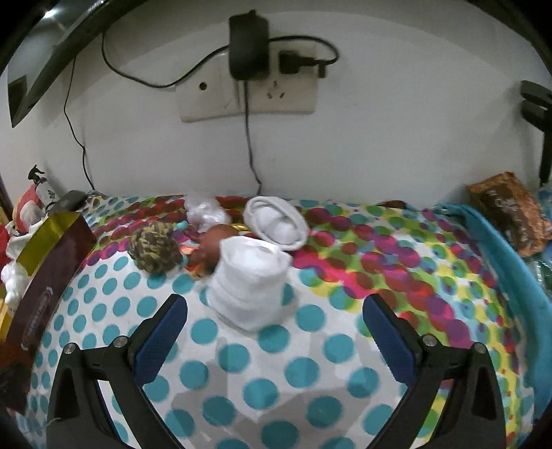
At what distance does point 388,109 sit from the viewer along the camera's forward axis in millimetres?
183

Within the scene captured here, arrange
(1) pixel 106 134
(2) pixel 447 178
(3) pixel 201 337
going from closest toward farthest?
(3) pixel 201 337
(2) pixel 447 178
(1) pixel 106 134

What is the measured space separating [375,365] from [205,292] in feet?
0.510

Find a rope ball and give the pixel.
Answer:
(155, 250)

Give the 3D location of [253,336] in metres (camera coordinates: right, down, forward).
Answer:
(-0.017, 0.077, 0.149)

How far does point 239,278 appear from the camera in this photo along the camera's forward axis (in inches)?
4.76

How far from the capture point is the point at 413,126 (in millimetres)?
186

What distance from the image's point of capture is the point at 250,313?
12.6 cm

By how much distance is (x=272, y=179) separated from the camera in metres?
0.274

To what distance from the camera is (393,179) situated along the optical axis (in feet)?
0.783

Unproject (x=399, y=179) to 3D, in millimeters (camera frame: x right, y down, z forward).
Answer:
(163, -72, 236)

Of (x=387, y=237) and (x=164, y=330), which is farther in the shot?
(x=387, y=237)

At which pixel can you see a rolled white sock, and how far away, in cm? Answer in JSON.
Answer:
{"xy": [248, 283], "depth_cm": 11.9}

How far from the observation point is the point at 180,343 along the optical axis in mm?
143

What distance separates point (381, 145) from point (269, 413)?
0.282 metres

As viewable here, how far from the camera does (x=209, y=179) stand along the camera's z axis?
0.950 ft

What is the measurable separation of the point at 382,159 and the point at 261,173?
0.156 metres

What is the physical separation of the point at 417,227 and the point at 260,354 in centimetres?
23.1

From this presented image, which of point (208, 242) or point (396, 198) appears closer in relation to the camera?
point (208, 242)
